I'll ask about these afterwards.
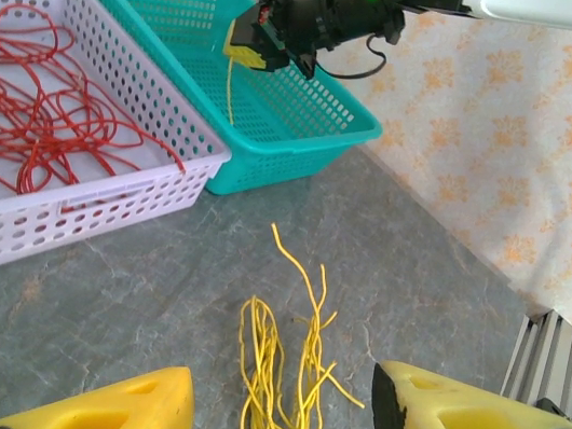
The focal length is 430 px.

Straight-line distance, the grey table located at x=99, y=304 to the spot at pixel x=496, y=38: 63.1cm.
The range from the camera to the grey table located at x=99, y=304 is 32.4cm.
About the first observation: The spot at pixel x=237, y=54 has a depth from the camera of 49.5cm.
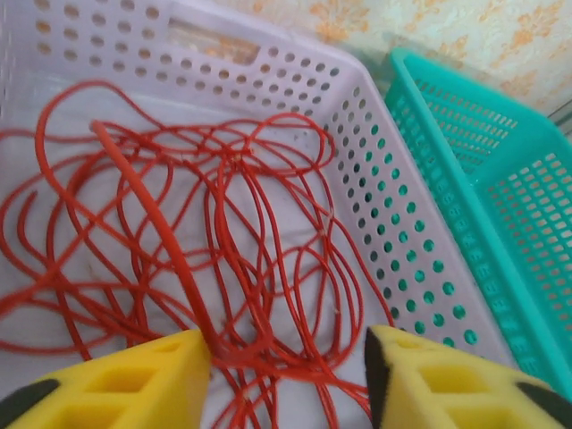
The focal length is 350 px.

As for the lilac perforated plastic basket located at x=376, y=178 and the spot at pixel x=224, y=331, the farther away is the lilac perforated plastic basket located at x=376, y=178.
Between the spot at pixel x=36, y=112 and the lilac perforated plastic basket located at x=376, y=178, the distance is 23.1cm.
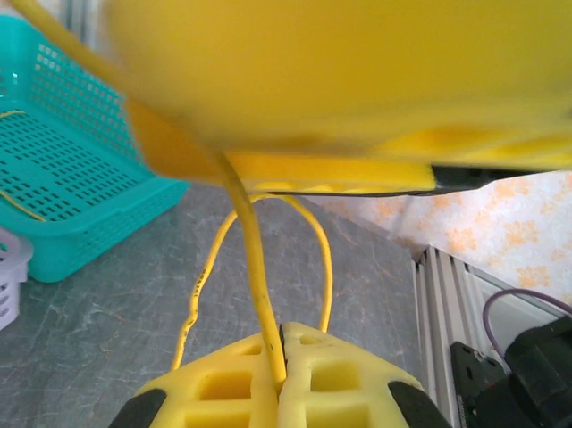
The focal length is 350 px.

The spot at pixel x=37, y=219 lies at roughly 35.1cm from the camera.
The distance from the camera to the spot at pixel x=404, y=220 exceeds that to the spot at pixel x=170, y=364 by 32.6cm.
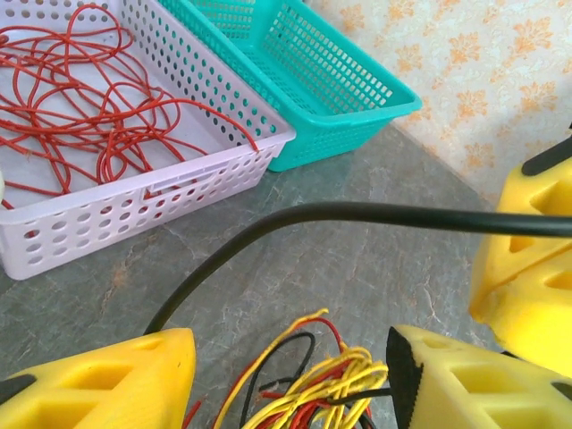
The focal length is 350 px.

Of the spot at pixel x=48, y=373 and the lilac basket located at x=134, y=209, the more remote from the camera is the lilac basket located at x=134, y=209.
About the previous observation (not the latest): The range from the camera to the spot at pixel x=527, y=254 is 58.7cm.
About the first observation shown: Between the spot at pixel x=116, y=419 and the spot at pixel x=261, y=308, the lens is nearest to the spot at pixel x=116, y=419.
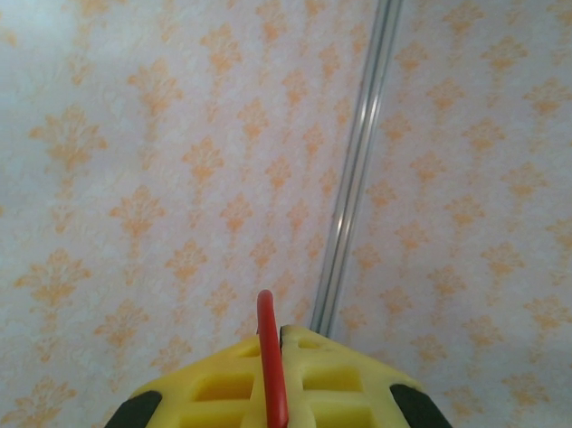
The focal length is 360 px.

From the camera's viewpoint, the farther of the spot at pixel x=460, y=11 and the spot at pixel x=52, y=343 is the spot at pixel x=460, y=11.
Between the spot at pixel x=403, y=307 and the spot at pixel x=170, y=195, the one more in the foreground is the spot at pixel x=170, y=195.
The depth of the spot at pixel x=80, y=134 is 29.4cm.
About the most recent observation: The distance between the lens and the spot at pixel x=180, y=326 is 43.7cm.
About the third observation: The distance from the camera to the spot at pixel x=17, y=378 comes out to 24.7cm.
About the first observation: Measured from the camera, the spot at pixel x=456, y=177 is 71.0cm away.
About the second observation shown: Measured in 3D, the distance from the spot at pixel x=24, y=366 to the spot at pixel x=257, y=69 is 23.9cm.
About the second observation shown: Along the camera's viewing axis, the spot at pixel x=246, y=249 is 23.6cm out.
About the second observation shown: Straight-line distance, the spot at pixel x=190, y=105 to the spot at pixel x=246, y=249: 12.8cm.
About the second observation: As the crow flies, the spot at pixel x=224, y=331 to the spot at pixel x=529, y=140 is 40.8cm.
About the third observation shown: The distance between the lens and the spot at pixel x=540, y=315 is 59.5cm.
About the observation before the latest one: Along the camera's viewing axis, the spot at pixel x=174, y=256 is 29.5cm out.
